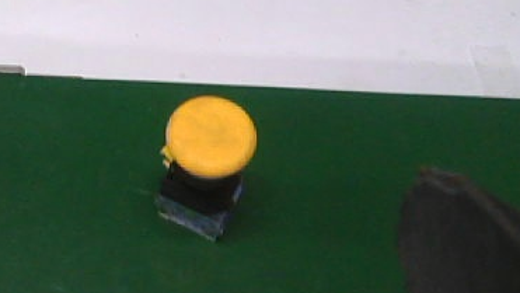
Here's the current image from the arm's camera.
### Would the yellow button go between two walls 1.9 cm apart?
No

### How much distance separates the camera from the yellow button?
28.6 cm

